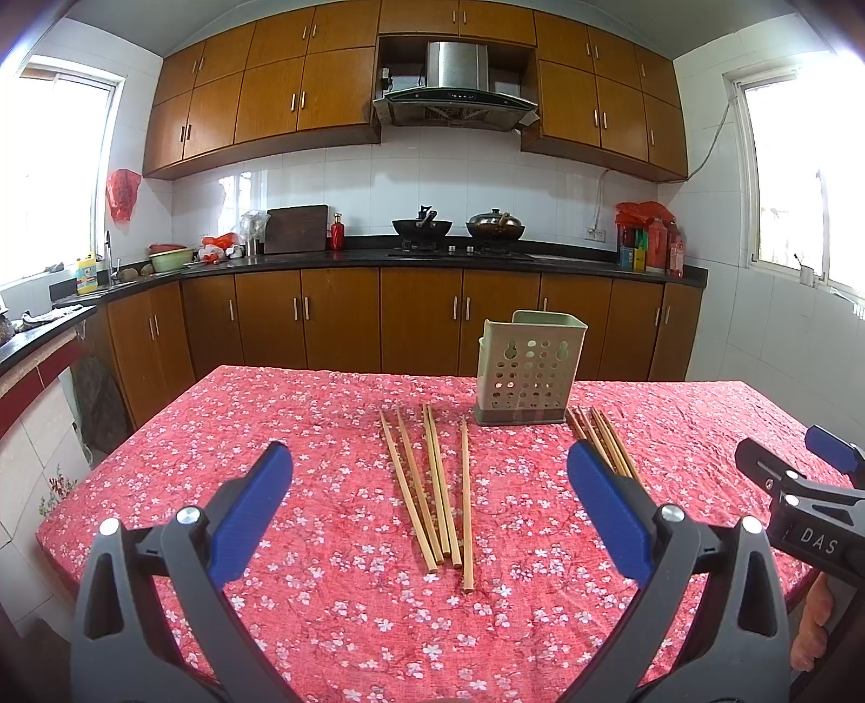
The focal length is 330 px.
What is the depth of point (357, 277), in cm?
144.5
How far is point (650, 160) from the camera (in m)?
1.433
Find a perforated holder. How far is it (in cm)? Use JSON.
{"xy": [530, 355], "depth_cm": 39.3}
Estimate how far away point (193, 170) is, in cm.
158.0
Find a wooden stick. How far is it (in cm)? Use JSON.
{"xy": [394, 455], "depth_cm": 35.6}
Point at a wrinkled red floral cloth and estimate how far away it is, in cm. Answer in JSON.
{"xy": [338, 599], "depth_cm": 18.5}
